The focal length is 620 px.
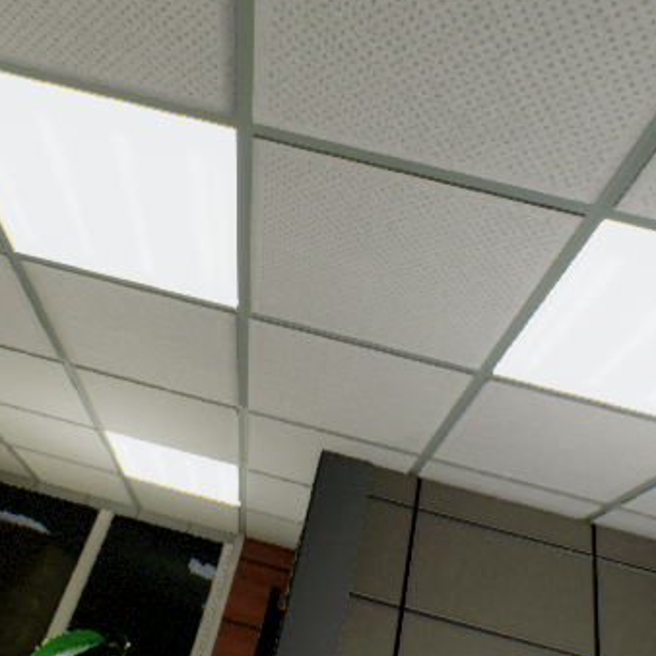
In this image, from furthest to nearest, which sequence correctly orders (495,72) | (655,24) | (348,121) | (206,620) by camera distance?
(206,620) → (348,121) → (495,72) → (655,24)

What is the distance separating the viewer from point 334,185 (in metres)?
1.80

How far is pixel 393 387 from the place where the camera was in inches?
110

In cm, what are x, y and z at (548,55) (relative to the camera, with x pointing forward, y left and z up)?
(131, -48, 60)

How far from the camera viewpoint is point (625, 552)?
3.58 m

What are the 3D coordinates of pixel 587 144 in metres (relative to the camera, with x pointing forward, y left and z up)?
(1.48, -0.64, 0.46)

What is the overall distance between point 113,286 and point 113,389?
1170 millimetres

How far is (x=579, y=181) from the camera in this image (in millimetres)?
1587

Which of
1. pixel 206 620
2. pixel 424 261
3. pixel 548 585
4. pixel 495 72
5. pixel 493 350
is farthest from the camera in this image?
pixel 206 620

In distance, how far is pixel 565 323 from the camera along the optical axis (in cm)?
212

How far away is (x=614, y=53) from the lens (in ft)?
4.17

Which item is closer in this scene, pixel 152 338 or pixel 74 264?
pixel 74 264

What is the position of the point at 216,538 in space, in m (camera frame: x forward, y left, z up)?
(5.97, 1.03, -1.90)

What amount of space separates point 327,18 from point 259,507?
4.26m

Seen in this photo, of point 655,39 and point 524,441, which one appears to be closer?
point 655,39

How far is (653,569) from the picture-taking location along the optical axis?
140 inches

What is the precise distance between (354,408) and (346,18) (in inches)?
80.8

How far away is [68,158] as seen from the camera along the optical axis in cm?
196

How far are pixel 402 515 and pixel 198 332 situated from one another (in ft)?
5.23

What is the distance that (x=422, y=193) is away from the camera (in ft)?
5.73

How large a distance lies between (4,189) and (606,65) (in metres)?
1.98

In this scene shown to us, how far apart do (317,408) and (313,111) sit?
1865 millimetres

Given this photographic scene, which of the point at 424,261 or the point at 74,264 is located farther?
the point at 74,264
